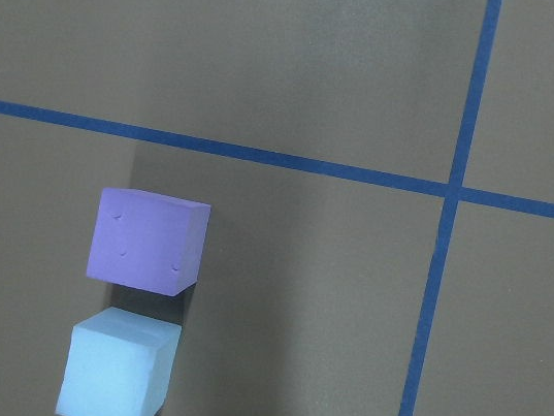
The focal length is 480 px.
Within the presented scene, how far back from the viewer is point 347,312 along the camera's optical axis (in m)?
0.357

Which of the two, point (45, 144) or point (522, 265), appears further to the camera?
point (45, 144)

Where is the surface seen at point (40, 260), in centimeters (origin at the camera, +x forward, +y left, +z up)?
(37.6, 18.8, -4.2)

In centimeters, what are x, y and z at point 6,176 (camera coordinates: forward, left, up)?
(37.6, 21.6, 2.6)

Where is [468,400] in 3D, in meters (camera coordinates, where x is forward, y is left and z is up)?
(0.351, -0.141, -0.141)

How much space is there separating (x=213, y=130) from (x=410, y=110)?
0.483ft

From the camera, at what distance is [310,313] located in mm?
359

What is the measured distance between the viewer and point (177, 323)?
0.368 m

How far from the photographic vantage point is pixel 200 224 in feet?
1.116

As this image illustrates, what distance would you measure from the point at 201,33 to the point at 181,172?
10.7 centimetres

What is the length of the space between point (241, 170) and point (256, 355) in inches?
5.57

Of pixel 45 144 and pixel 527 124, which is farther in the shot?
pixel 45 144

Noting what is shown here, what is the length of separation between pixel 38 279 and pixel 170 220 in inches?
5.86

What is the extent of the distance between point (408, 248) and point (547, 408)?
0.153m

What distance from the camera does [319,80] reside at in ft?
1.166

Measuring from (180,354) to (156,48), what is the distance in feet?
0.779

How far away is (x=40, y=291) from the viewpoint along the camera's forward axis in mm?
376

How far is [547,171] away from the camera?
344mm

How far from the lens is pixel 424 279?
352 mm

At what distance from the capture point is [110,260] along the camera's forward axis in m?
0.309
